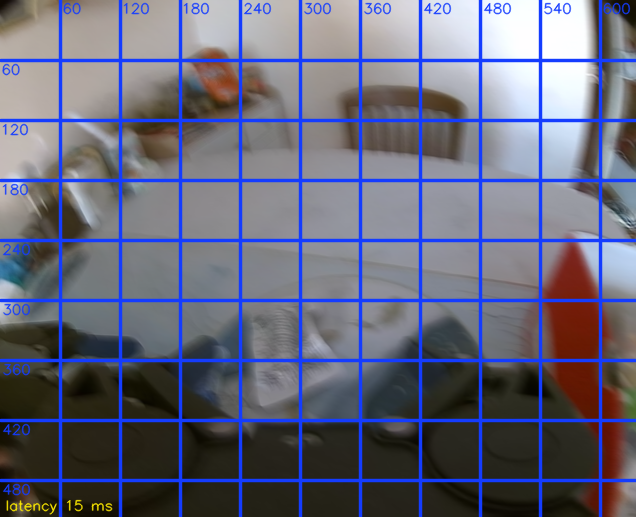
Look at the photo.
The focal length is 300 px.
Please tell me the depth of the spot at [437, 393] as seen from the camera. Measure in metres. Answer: 0.067 meters
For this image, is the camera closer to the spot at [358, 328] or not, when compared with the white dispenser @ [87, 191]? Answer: yes
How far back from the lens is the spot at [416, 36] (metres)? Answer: 0.745 meters
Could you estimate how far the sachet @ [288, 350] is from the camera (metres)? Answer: 0.231 meters
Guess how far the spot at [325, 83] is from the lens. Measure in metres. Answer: 0.997 meters
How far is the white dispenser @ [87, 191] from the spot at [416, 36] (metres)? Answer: 1.100 meters
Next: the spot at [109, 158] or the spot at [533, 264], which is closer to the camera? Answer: the spot at [533, 264]
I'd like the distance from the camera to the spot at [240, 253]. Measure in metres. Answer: 0.358 meters
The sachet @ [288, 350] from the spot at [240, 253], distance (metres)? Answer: 0.168 meters
